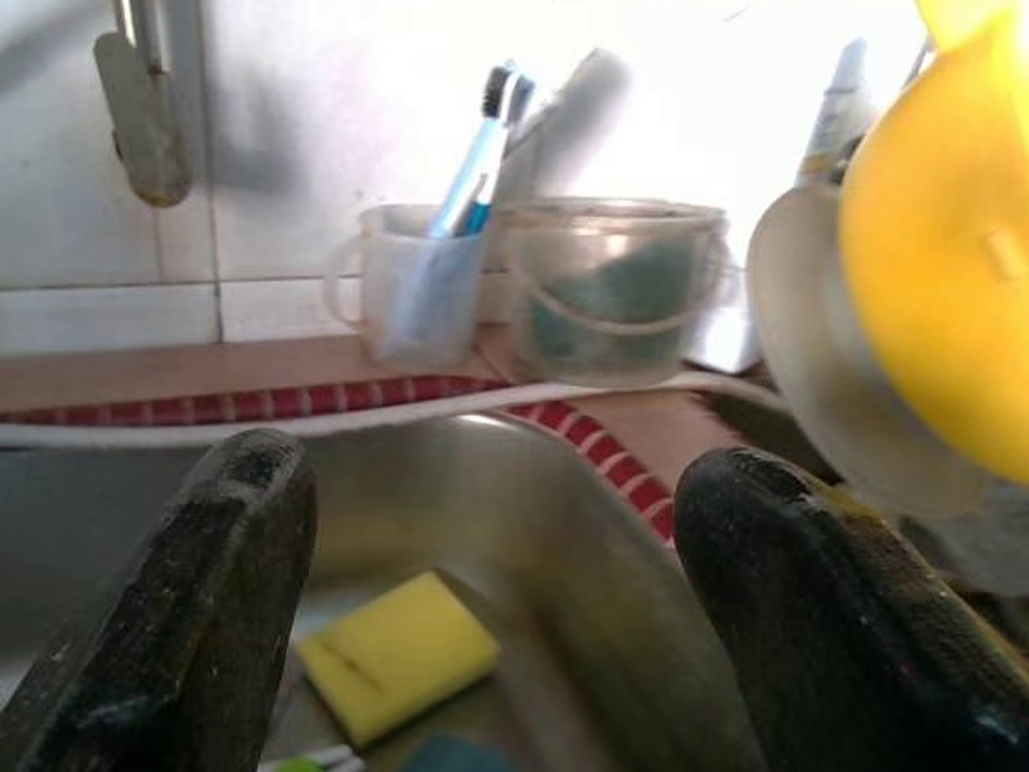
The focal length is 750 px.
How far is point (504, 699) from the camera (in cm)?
40.1
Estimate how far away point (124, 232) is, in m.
0.380
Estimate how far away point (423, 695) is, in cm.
38.0
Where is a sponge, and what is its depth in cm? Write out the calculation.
Pixel: (410, 649)
Endpoints: (323, 698), (470, 614)
Apparent span = sqrt((470 - 323)**2 + (698 - 614)**2) = 169 px
Real span ~ 9.1 cm
Depth = focal length * real span / apparent span = 750 * 9.1 / 169 = 40.4 cm
